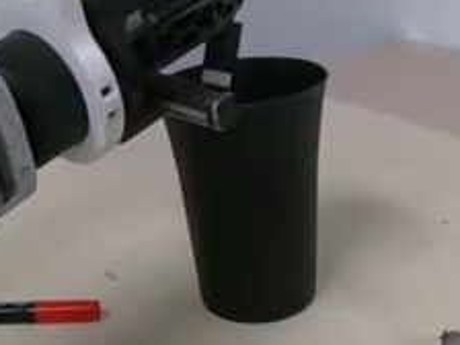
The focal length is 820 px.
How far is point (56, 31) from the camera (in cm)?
27.0
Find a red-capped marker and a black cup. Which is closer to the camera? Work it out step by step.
Red-capped marker: at (37, 311), depth ≈ 42.7 cm
Black cup: at (249, 177), depth ≈ 35.6 cm
Depths: 35.6 < 42.7
Closer to the camera: black cup
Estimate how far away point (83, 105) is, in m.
0.281
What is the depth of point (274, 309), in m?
0.392
